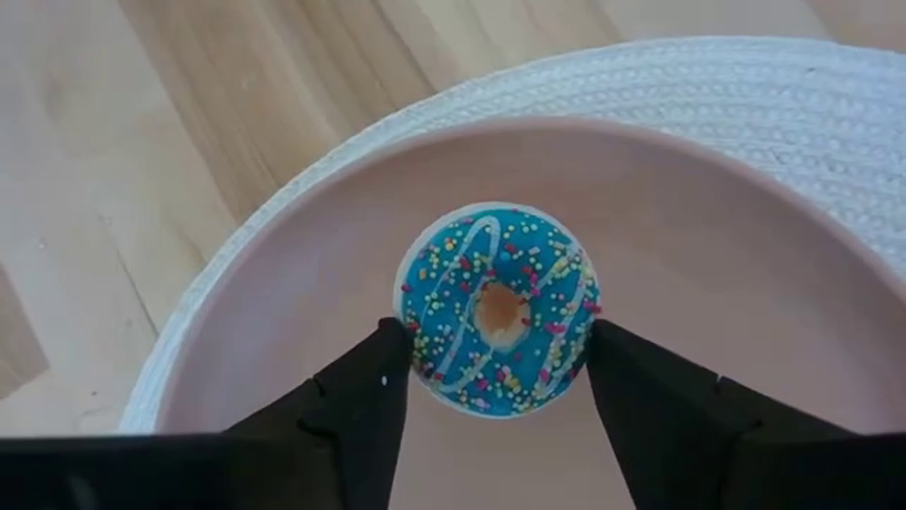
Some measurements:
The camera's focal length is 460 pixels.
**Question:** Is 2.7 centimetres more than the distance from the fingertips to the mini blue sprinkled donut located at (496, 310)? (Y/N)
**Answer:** Y

